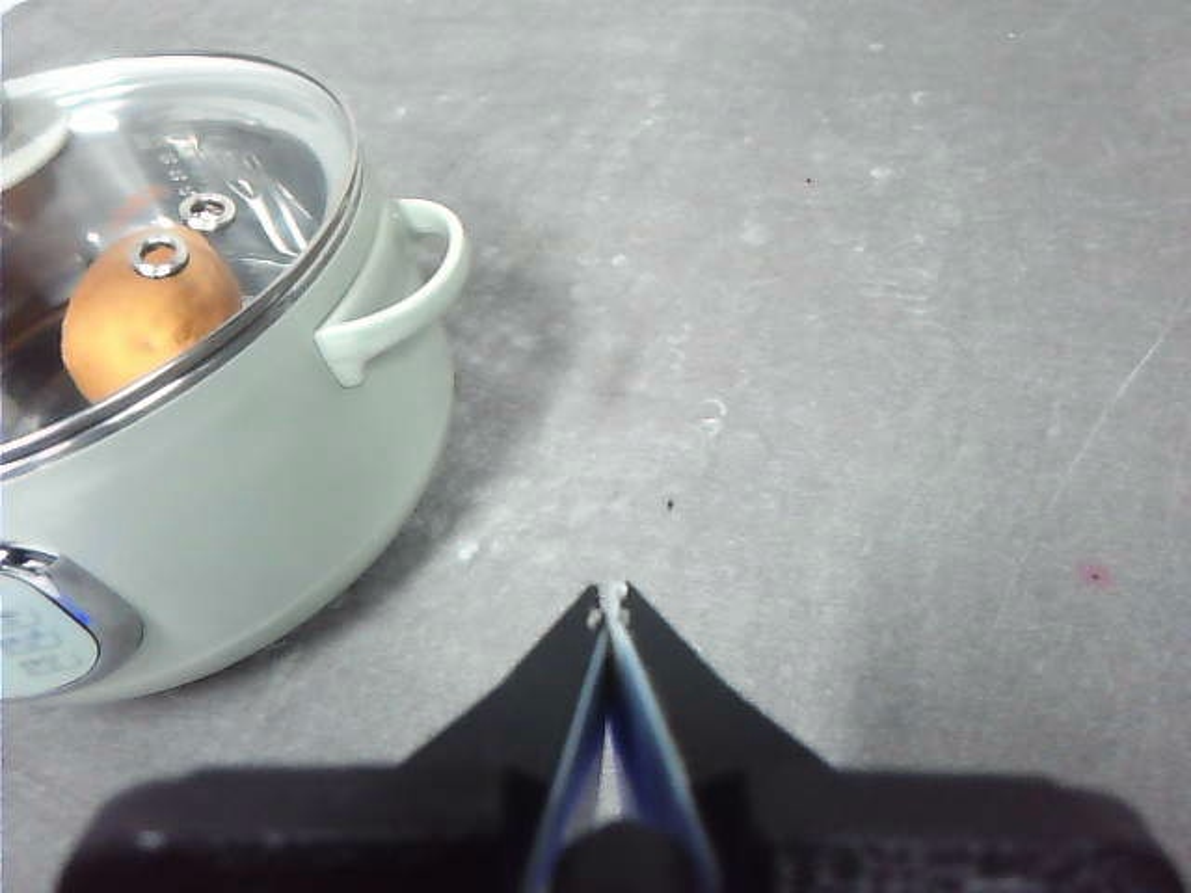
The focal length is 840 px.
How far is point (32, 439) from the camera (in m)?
0.218
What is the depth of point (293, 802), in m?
0.054
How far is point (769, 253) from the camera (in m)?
0.442
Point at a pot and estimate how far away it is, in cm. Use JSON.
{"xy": [188, 512], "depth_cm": 25.0}
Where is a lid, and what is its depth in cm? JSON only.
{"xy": [226, 147], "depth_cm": 35.8}
